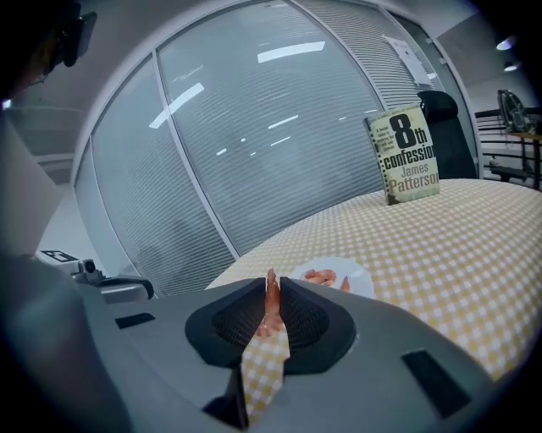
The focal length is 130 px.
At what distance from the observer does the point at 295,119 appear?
50.1 cm

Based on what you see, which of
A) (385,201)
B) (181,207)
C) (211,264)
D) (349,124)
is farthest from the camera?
(211,264)

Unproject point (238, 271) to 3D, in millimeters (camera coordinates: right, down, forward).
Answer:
(-100, 167, 363)

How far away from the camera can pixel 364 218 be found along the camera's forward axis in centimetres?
31.1

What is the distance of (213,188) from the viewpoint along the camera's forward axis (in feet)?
1.97

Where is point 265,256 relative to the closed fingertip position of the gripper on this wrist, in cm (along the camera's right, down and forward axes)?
(-1.2, 7.1, 27.0)

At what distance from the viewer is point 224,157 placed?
55.9 centimetres

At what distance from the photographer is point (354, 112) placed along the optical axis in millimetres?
470

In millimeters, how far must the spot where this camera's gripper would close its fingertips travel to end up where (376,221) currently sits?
322

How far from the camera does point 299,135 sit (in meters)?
0.52

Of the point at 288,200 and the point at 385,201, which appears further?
the point at 288,200

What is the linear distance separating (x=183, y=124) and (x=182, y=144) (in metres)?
0.11

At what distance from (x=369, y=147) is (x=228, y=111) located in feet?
2.37

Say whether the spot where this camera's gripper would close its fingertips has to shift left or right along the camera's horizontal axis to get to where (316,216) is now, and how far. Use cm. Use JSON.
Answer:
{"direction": "right", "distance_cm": 18.1}

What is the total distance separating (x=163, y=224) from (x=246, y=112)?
0.80 metres

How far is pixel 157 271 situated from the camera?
77.6cm

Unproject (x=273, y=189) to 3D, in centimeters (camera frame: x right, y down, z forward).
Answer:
(0.7, -12.6, 59.2)

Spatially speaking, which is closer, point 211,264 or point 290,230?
point 290,230

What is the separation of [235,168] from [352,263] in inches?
22.68

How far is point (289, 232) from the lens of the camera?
1.507 feet

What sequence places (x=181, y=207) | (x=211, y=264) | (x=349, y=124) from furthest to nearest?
1. (x=211, y=264)
2. (x=181, y=207)
3. (x=349, y=124)

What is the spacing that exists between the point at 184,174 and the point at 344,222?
0.75m

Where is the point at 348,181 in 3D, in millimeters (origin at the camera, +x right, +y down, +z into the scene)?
(378, -170, 565)

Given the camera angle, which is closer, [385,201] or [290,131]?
[385,201]

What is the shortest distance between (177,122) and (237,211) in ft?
1.97

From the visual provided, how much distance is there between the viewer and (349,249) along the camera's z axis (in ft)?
0.78

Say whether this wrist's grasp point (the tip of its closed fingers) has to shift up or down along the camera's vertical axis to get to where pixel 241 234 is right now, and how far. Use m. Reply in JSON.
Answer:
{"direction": "down", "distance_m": 0.047}
